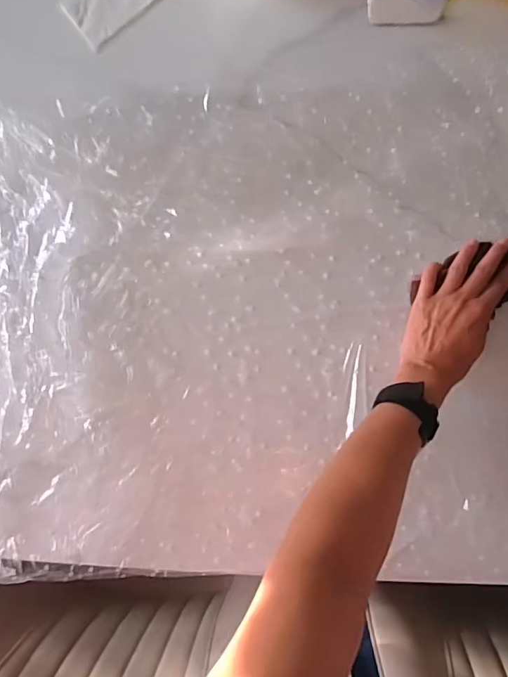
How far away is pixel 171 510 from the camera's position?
0.559 m

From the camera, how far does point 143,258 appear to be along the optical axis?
605 millimetres

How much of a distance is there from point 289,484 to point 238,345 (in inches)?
6.95

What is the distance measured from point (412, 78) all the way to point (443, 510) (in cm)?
48.2

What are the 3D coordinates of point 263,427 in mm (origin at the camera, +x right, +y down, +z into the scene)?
(12, 106, 557)

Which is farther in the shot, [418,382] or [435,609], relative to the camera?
[435,609]

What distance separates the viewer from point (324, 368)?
55.7 cm

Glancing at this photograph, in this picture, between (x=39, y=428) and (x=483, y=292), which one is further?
(x=39, y=428)

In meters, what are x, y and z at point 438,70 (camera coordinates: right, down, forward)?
(0.198, -0.286, 0.492)

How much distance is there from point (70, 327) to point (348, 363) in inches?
13.74

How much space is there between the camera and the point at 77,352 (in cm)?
59.5

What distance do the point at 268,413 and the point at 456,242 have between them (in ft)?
0.991

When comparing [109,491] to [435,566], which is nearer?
[435,566]

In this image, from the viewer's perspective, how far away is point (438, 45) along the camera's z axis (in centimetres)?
50.7

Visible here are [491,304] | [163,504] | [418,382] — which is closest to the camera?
[418,382]

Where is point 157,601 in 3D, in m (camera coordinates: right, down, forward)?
(-0.145, 0.397, 0.714)

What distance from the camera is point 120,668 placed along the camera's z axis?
0.585 meters

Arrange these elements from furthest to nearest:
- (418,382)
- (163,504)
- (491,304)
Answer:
1. (163,504)
2. (491,304)
3. (418,382)

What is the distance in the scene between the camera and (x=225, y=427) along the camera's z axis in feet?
1.835

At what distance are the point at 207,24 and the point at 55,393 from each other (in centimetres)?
53.5

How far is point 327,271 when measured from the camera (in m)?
0.569

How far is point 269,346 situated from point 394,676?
384mm

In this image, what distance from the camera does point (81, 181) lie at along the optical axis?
0.618m
